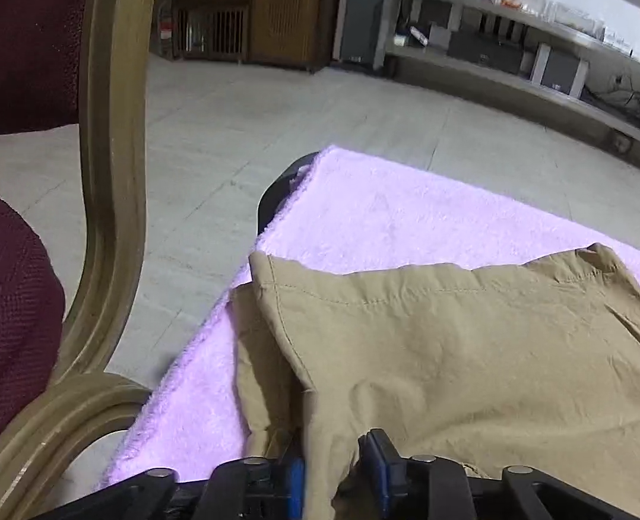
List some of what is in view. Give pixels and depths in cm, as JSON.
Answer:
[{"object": "pink towel", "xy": [419, 215], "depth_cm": 31.0}]

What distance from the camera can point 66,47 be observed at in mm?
176

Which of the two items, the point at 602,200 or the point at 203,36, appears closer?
the point at 602,200

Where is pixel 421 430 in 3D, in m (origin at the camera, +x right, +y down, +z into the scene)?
(0.036, 0.059, 0.145)

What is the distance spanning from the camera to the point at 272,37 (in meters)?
1.911

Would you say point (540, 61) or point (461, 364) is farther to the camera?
point (540, 61)

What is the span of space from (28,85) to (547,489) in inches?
10.96

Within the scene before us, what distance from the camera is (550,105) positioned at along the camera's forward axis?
1.877 metres

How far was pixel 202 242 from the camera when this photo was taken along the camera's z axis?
0.907 metres

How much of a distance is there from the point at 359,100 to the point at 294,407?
1696mm

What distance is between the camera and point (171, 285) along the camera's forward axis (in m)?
0.801

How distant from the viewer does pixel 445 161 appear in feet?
4.378

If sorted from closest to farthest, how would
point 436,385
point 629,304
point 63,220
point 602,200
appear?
1. point 436,385
2. point 629,304
3. point 63,220
4. point 602,200

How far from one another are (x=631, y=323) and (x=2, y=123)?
37.3 centimetres

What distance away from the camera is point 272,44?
193.4 centimetres

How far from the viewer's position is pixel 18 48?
185mm

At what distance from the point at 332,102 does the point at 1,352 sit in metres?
1.625

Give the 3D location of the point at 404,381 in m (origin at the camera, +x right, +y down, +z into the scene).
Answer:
(0.032, 0.045, 0.160)
